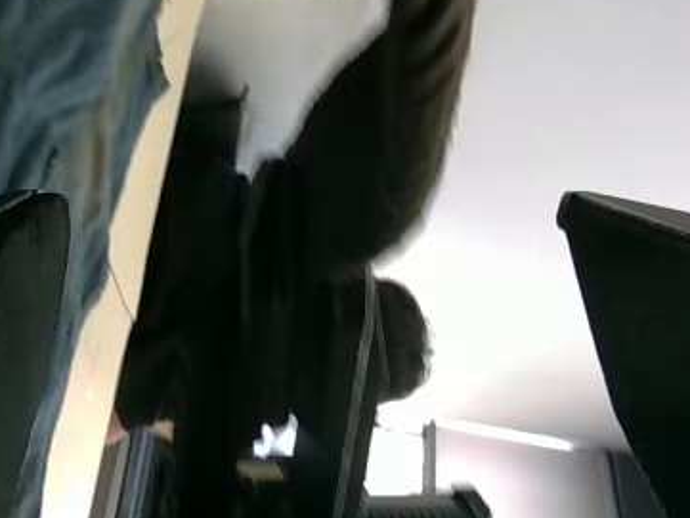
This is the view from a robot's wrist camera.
Which is the closer of the two, pixel (43, 316) or pixel (299, 497)?
Pixel (43, 316)
Which is the closer of the two, pixel (27, 234) or pixel (94, 171)?
Pixel (27, 234)
Which is the closer of the two, pixel (650, 453) or pixel (337, 293)?
Pixel (650, 453)
Report the depth value at pixel (39, 341).
About 8.8 cm
How long would a straight line from pixel (27, 234) to pixel (650, 453) be?
About 7.4 cm
What's the straight distance from pixel (299, 497) over to pixel (337, 293)?
About 4.4 cm
how far is pixel (94, 171) from pixel (43, 316) in real life
About 31.4 cm
